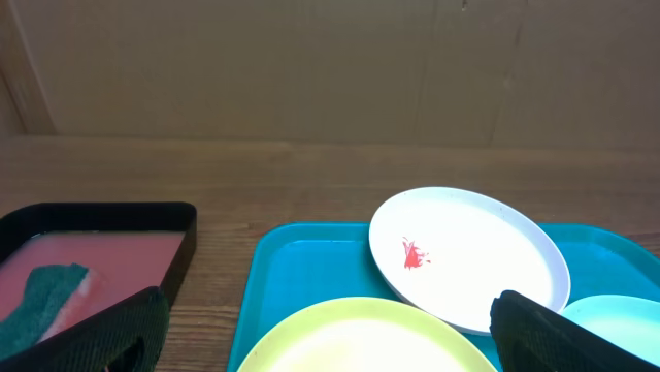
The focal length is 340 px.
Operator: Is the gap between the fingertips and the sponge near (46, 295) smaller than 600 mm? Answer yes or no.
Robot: Yes
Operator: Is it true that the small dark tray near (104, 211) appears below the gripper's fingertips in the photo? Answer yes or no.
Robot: No.
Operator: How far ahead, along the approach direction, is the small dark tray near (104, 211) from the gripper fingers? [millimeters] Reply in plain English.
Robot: Still 237 mm.
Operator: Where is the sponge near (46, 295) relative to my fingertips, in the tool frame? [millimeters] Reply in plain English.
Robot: Using the gripper's own axes, the move from the fingertips to the sponge near (46, 295) is 225 mm to the left, 120 mm down and 128 mm forward.
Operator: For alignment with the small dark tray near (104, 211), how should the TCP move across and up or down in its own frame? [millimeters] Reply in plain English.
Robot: It's 242 mm to the left and 108 mm down in the gripper's frame.
